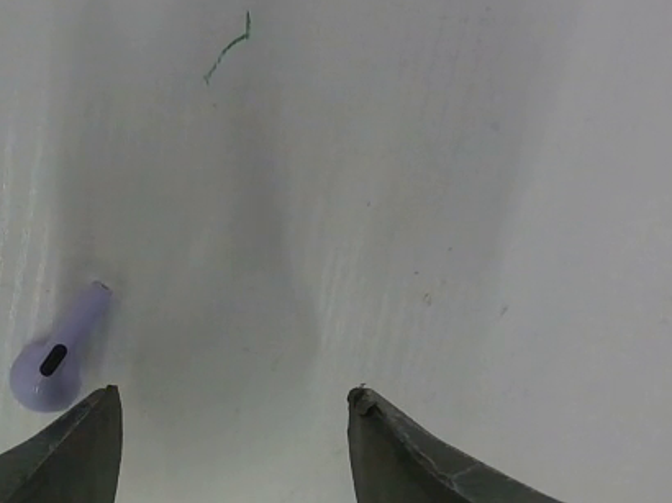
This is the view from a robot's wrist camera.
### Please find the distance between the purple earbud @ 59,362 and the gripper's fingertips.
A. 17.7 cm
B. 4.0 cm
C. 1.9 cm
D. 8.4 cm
B

